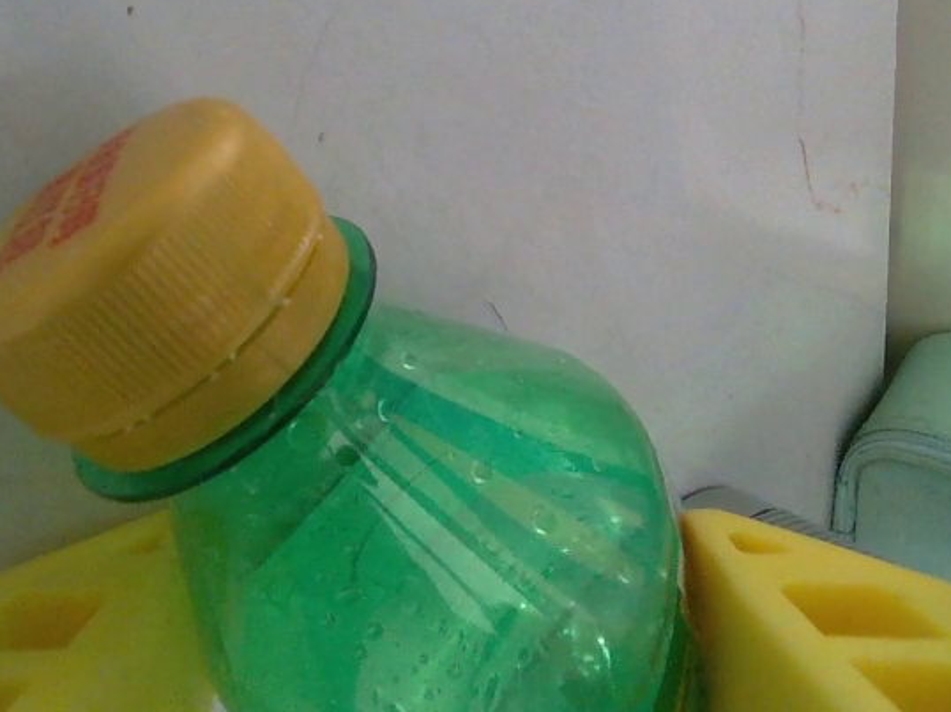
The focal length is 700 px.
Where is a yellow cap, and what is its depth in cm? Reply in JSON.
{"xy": [147, 280], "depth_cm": 5.4}
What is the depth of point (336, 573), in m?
0.062
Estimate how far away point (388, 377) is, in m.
0.069
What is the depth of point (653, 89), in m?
0.137
